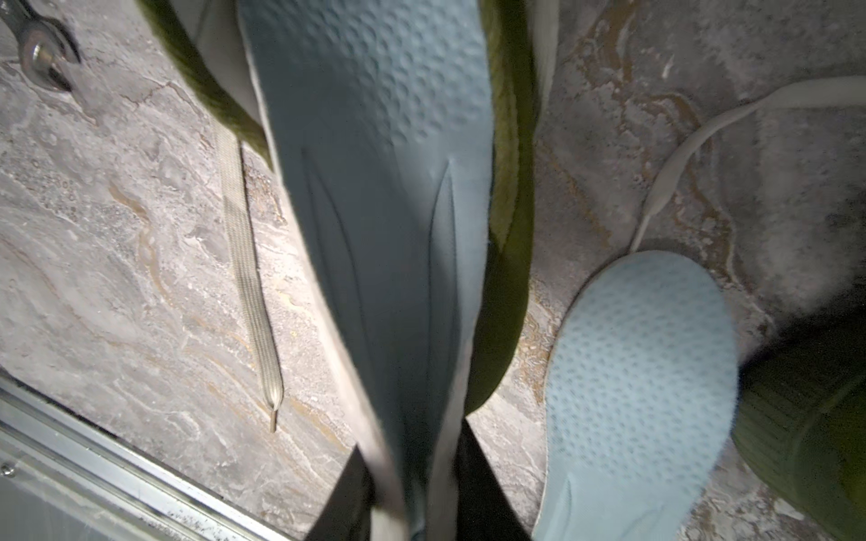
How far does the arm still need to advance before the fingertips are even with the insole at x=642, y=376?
49 millimeters ahead.
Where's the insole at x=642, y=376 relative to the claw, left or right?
That's right.
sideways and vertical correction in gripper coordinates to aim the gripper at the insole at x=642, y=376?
It's 108 millimeters right and 25 millimeters down.
